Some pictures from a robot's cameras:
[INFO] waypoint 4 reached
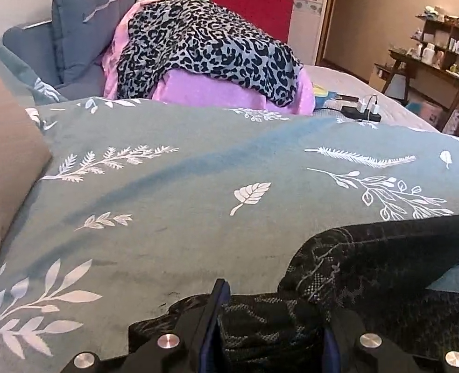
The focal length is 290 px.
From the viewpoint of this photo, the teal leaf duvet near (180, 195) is 41.8cm away.
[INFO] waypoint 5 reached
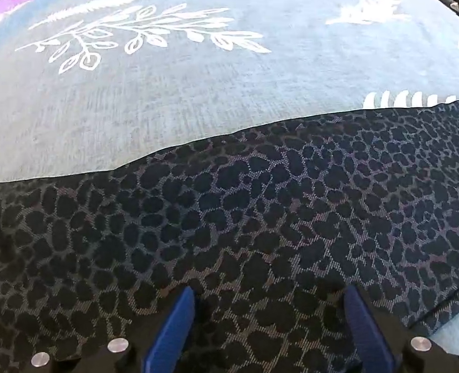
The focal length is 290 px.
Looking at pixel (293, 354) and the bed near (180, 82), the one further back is the bed near (180, 82).
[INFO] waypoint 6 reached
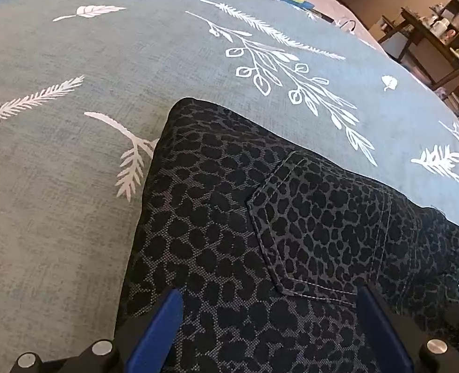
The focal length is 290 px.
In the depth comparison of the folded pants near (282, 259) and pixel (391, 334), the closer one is pixel (391, 334).
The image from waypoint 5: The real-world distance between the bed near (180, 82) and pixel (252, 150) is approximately 12.3cm.
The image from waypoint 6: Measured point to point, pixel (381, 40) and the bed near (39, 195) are 376.3cm apart.
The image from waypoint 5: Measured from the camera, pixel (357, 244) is 12.5cm away.
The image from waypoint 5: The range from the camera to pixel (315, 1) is 36.8cm.
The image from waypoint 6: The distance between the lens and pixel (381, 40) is 282.8cm.
